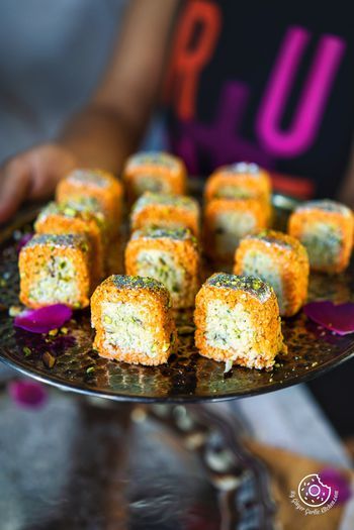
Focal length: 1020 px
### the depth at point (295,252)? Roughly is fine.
around 16 inches

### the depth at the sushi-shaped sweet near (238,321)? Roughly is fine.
around 15 inches

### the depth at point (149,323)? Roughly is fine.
around 15 inches

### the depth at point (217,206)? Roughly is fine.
around 18 inches

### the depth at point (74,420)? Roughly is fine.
around 20 inches

